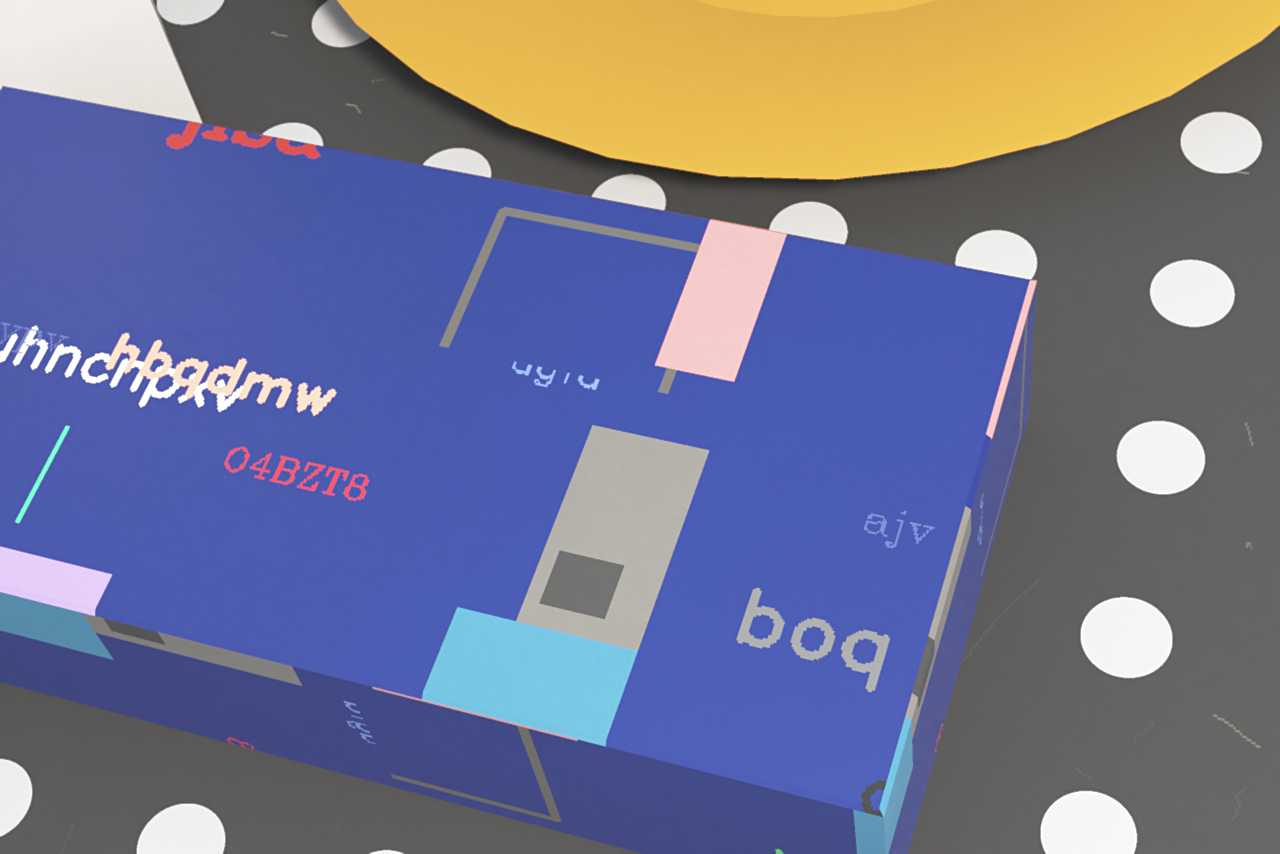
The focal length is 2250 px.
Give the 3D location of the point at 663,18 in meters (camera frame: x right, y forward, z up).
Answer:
(0.004, 0.410, 0.075)

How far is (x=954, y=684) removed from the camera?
33.9 cm

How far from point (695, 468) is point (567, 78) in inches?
4.08

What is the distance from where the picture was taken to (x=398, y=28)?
1.326ft

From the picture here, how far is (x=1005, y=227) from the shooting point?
0.385 meters

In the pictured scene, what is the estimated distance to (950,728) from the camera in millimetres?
336

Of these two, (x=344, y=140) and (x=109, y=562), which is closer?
(x=109, y=562)

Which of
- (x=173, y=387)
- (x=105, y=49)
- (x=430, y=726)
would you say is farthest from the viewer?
(x=105, y=49)

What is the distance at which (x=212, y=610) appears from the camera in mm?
316

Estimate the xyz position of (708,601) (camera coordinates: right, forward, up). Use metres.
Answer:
(0.009, 0.308, -0.024)

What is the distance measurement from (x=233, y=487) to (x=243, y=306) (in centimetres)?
3.3

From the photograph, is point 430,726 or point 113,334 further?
point 113,334

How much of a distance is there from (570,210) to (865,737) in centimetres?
10.0

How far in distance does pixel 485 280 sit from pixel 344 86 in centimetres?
9.3

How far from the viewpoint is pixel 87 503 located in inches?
12.94

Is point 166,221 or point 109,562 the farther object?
point 166,221

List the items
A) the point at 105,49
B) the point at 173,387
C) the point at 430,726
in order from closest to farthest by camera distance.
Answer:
the point at 430,726 → the point at 173,387 → the point at 105,49

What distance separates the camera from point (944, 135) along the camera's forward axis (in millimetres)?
377

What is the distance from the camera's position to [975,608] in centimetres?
34.5

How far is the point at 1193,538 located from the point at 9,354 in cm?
18.5

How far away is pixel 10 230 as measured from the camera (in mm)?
359

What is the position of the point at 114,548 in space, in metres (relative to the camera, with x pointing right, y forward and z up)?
(-0.076, 0.324, -0.018)

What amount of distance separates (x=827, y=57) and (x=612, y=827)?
148 millimetres
